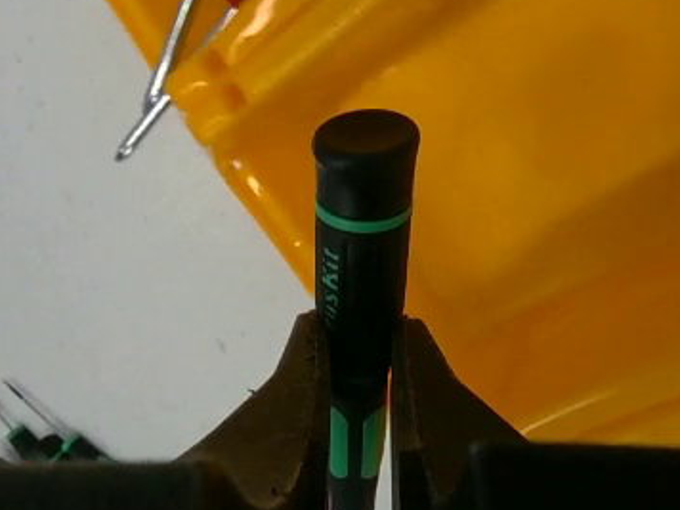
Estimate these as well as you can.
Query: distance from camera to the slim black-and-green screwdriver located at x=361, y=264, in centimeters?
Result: ~12.4 cm
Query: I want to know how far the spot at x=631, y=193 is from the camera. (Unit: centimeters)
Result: ~22.0 cm
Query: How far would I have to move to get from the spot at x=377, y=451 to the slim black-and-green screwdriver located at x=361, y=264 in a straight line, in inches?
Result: ~1.9 in
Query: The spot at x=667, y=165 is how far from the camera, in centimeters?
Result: ~21.2 cm
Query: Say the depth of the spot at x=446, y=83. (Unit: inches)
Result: ~9.1 in
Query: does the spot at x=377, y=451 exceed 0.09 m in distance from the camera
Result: yes
